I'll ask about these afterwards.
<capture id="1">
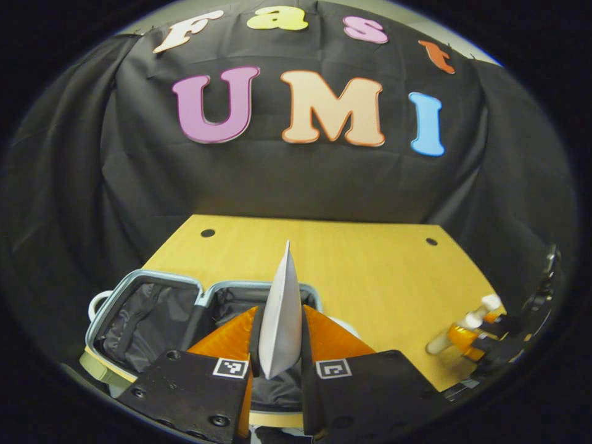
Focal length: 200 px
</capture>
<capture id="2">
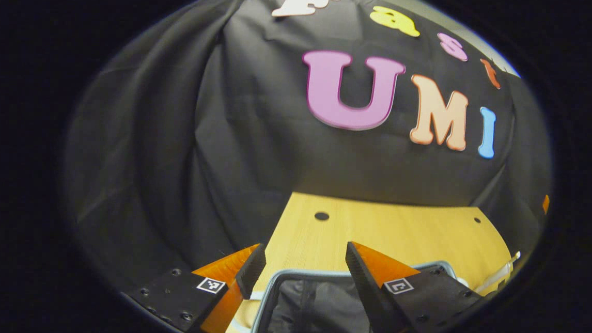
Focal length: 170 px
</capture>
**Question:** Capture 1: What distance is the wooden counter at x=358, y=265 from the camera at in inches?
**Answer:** 20.2

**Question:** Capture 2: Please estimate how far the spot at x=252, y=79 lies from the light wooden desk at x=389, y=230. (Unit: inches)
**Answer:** 29.3

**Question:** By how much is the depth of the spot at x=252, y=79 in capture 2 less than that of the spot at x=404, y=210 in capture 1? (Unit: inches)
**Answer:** 9.1

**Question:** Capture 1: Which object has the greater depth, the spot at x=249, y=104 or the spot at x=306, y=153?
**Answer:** spot at x=306, y=153

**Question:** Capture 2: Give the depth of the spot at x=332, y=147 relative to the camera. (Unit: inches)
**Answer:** 21.4

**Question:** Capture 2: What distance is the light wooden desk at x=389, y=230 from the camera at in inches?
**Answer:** 17.8

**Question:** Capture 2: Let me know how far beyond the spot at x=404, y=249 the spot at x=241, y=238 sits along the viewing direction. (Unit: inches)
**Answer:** 15.6

